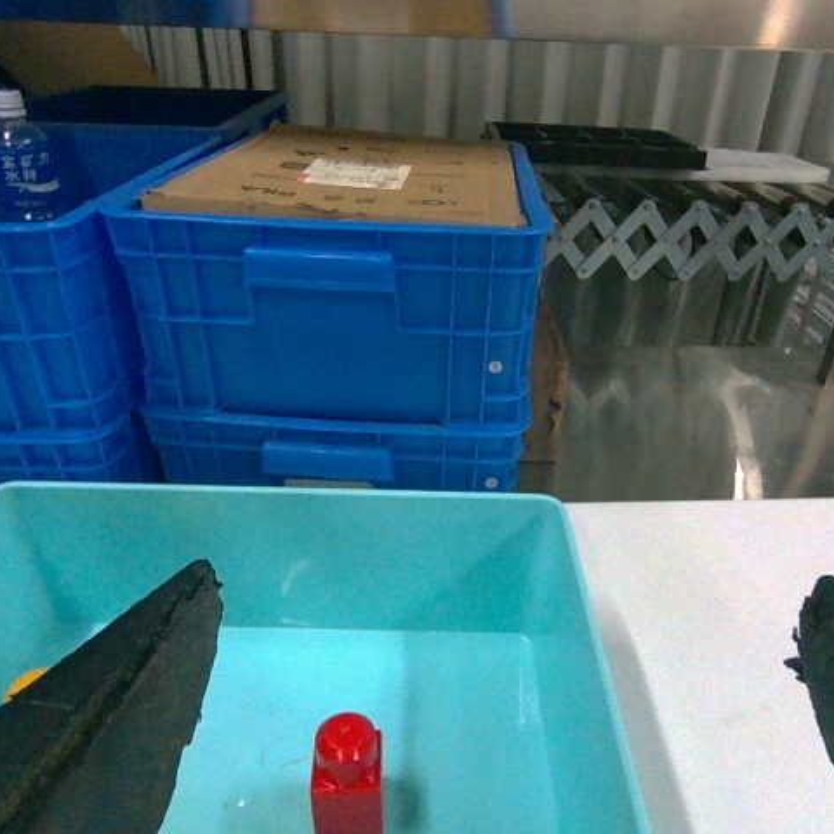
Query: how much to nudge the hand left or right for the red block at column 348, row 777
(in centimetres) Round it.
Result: Just about 5 centimetres to the left.
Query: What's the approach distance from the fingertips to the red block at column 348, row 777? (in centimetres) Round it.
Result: The red block at column 348, row 777 is 10 centimetres ahead.
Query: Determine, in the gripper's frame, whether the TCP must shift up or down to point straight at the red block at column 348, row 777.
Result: The gripper should go down.
